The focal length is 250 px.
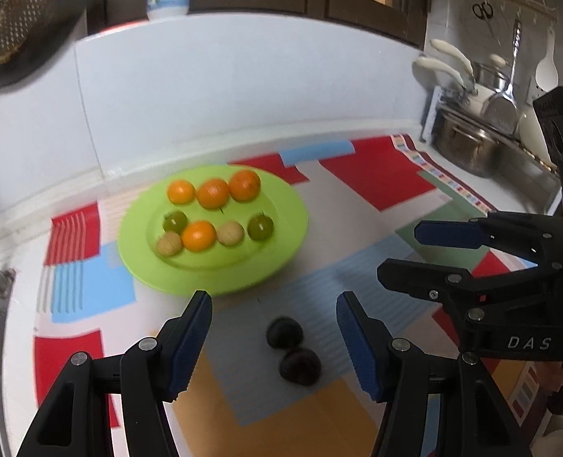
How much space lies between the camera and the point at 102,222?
0.27 metres

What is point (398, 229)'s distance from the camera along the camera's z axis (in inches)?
11.83

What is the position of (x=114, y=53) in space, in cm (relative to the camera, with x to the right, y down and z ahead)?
(-19.9, -21.4, 19.8)

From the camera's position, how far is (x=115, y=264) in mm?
231

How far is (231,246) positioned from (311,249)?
0.08m

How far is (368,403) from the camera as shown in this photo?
0.15 metres

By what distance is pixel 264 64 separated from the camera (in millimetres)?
308

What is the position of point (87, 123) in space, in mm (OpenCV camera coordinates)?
(-250, -138, 234)

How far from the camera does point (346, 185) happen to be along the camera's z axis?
368 mm

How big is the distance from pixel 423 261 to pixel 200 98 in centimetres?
35.3

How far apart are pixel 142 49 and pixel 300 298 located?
13.38 inches

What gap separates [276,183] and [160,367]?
28.1cm

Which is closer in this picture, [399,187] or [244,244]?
[244,244]

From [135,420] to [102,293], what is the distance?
0.22m

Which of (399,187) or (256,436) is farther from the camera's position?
(399,187)

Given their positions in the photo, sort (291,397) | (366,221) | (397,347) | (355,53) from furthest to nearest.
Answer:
(355,53), (366,221), (291,397), (397,347)

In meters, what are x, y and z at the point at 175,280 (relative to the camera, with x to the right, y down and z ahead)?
(-0.095, 0.047, 0.208)

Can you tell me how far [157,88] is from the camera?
0.26 metres

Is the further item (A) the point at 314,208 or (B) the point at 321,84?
(B) the point at 321,84

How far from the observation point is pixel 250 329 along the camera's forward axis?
0.20m

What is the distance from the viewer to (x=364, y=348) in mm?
78

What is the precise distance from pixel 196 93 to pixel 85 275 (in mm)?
270

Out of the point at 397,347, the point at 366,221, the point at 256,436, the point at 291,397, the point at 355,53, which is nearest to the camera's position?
the point at 397,347
